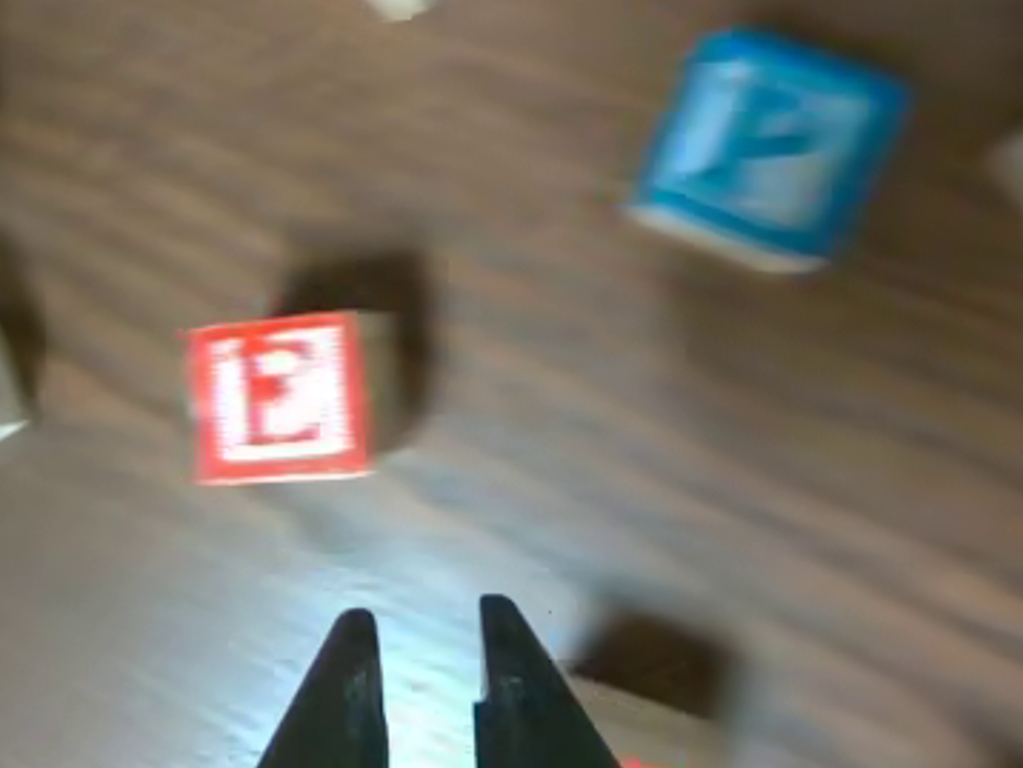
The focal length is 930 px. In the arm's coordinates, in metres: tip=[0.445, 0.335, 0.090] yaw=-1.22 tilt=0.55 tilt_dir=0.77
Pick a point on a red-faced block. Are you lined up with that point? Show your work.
Red-faced block: at (292, 378)
Where the gripper would land: (520, 552)
Offset right in the picture ≈ -0.036 m
Offset up in the picture ≈ 0.033 m
Picture right, in the arm's axes = (cos(yaw), sin(yaw)) = (cos(-1.22), sin(-1.22)) = (0.344, -0.939)
Picture up, in the arm's axes = (-sin(yaw), cos(yaw)) = (0.939, 0.344)
Move = offset right · picture right + offset up · picture up = -0.036 · (0.344, -0.939) + 0.033 · (0.939, 0.344) = (0.019, 0.045) m
Goal = tip + move = (0.445, 0.335) + (0.019, 0.045) = (0.464, 0.380) m
Distance to move = √(0.019² + 0.045²) = 0.049 m
Lined up (within 0.02 m)? 0.049 ≥ 0.02, so no
